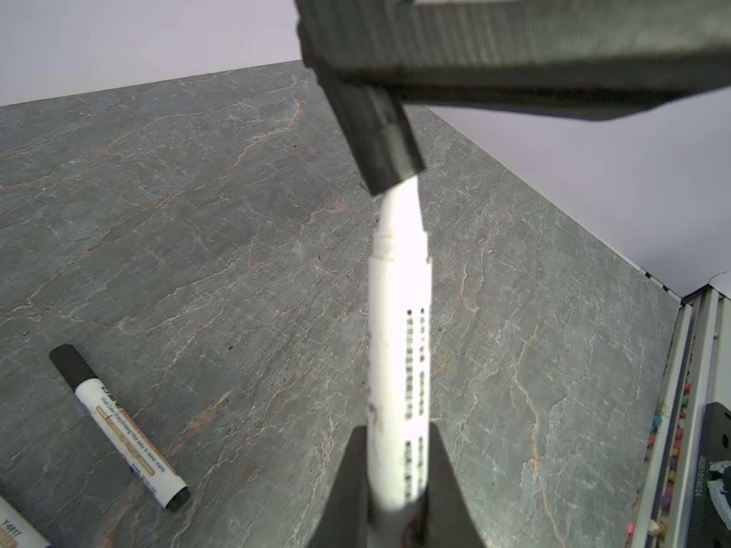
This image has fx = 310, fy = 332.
**Question:** Distance between the surface at (573, 385) and the black cap at pixel (382, 142) please
(Unit: inches) Number only.
**Answer:** 14

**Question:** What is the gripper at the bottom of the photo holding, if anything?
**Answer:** a white marker

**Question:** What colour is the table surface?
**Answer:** grey

**Question:** Find the distance between the surface at (691, 468) and the camera. (Unit: inches) Number only.
**Answer:** 11

**Question:** Check if the surface at (136, 326) is closer to camera than the black cap at pixel (382, 142).
**Answer:** No

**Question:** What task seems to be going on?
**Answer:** capping or uncapping a marker

